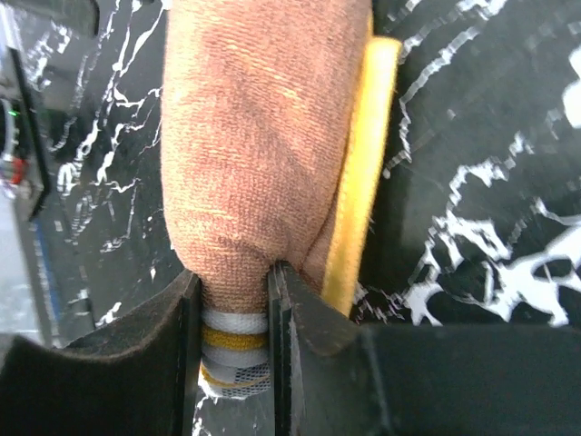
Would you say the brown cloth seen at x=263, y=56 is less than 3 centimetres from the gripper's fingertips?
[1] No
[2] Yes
1
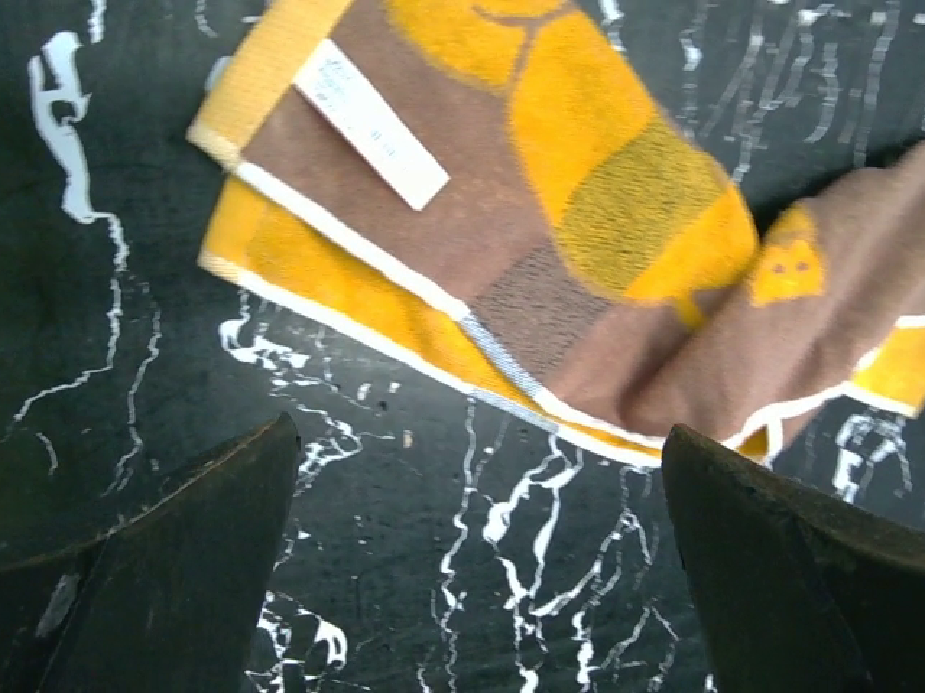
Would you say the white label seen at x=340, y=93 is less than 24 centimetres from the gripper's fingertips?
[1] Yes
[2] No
1
